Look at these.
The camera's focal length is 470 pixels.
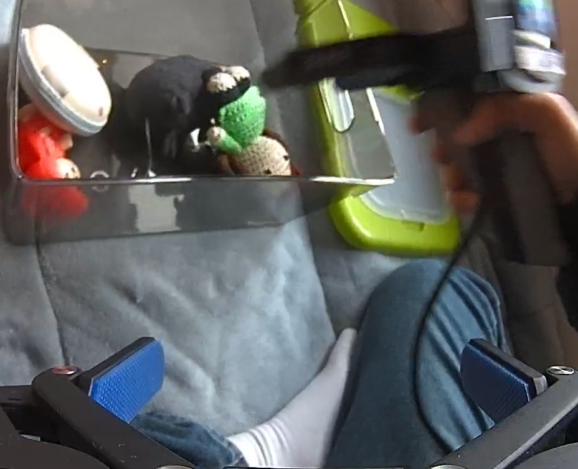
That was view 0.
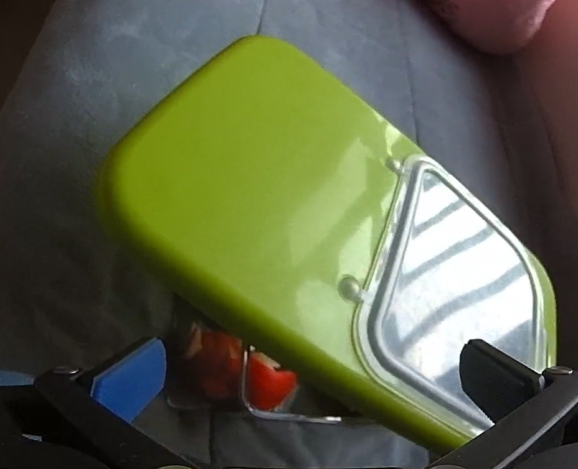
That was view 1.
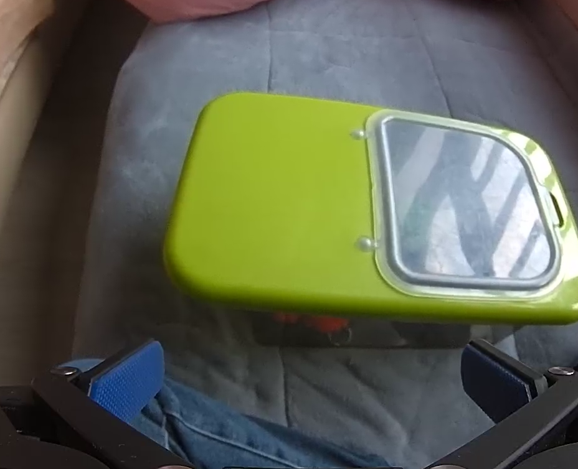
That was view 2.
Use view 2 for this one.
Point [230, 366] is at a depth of 45.1 cm.
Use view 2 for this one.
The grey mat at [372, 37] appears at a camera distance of 77.3 cm.
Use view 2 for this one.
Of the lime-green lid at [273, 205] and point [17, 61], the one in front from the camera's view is the lime-green lid at [273, 205].
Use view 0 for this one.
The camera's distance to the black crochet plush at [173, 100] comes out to 36.6 cm.
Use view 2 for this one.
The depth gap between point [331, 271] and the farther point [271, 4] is 45.8 cm.
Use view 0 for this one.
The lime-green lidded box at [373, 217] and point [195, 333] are 24.0 cm apart.
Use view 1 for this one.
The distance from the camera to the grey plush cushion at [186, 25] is 48.4 cm.
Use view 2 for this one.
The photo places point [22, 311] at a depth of 77.4 cm.
